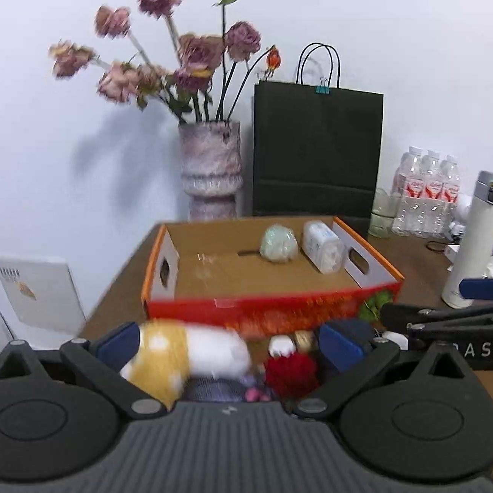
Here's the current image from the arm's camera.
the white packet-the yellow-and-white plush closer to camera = yellow-and-white plush
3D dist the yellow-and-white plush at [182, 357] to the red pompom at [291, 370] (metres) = 0.10
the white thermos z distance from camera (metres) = 0.30
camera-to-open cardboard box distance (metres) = 0.44
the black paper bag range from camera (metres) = 0.49
